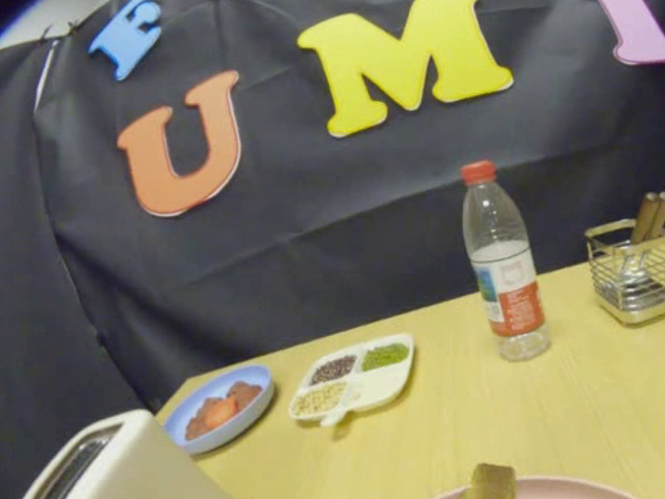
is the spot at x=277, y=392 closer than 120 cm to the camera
Yes
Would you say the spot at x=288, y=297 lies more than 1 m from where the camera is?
No
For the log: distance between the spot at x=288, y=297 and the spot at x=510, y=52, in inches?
27.3 in
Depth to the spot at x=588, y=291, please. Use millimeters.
473 mm
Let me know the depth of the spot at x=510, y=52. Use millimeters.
664 mm
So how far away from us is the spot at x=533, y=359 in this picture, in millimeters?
381 mm
